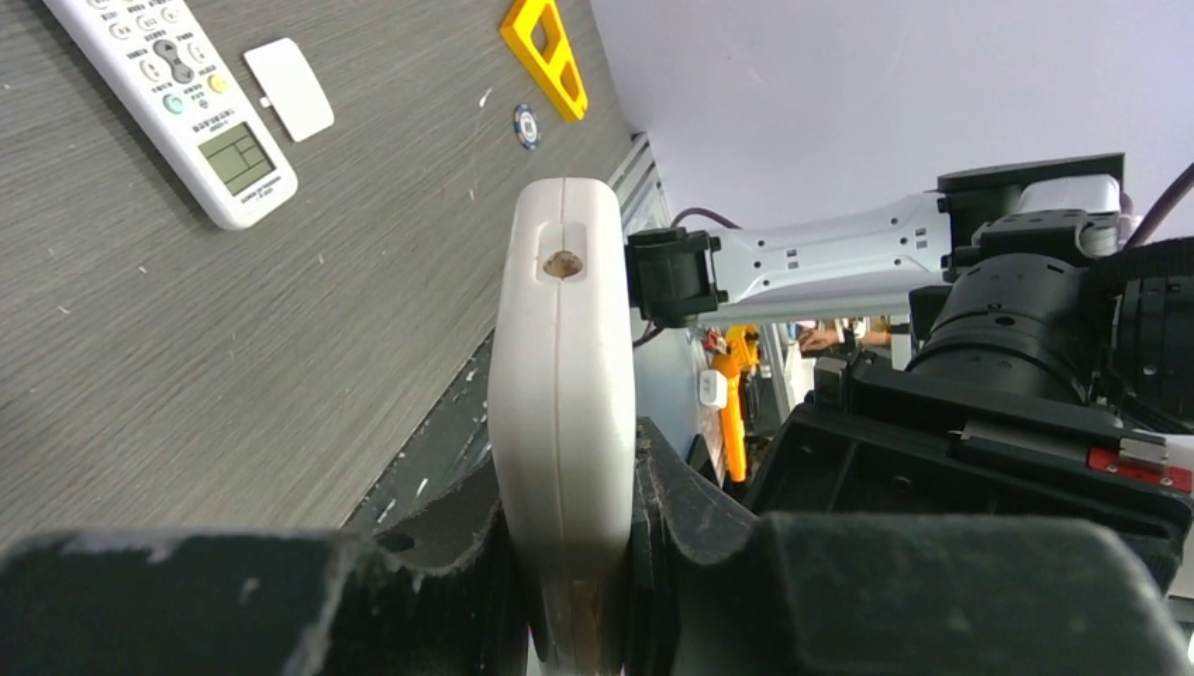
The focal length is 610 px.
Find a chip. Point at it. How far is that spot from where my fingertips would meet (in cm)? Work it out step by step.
Where the fingertips would meet: at (584, 414), depth ≈ 14.9 cm
Chip: at (524, 116), depth ≈ 55.6 cm
Ahead = object depth − fingertip depth = 55.6 − 14.9 = 40.7 cm
Right of the fingertips ≈ -6.3 cm
Down from the fingertips ≈ -22.3 cm
Distance = √(ahead² + right² + down²) = √(40.7² + (-6.3)² + (-22.3)²) = 46.8 cm
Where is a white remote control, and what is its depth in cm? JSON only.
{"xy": [142, 41], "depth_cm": 25.3}
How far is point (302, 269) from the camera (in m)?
0.34
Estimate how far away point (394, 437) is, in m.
0.39
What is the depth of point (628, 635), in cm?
9.8
